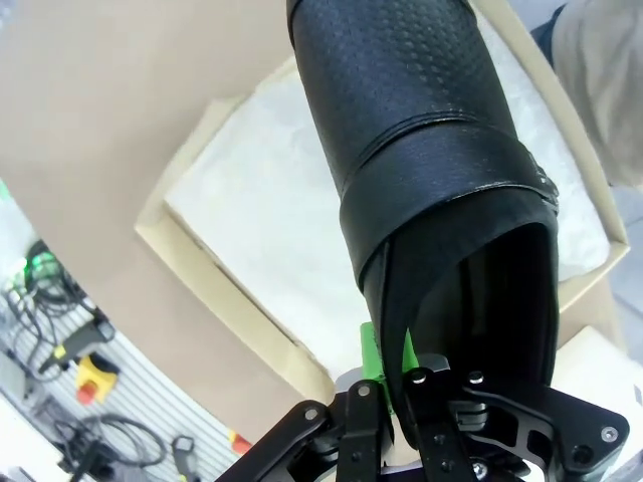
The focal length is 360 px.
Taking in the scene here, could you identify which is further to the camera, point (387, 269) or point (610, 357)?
point (610, 357)

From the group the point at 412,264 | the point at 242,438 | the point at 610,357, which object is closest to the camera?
the point at 412,264

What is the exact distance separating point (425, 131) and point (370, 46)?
0.112 feet

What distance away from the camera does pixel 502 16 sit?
23.1 cm

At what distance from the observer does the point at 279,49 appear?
0.340m

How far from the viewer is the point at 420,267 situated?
9.3cm

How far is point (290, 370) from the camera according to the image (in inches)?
17.57

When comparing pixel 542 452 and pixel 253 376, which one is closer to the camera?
pixel 542 452

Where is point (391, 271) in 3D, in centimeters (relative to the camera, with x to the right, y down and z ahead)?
(1.8, 0.7, 9.7)

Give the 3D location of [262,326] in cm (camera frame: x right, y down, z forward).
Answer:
(-7.3, 9.7, 43.2)

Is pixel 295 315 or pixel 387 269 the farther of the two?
pixel 295 315

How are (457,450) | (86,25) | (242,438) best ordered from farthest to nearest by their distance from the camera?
(242,438)
(86,25)
(457,450)

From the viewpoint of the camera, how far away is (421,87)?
0.325 feet

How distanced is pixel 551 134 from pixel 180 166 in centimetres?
35.4

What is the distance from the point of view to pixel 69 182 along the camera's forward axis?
397 millimetres

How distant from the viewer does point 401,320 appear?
9.9 centimetres

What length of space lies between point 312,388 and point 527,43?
0.459 m

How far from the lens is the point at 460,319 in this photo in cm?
13.9

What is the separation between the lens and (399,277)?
0.096 m

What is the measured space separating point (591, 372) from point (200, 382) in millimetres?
569

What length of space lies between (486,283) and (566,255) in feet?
0.871

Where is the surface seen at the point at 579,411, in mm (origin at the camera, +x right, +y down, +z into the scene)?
(68, 44, 73)

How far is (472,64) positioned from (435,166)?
45 mm
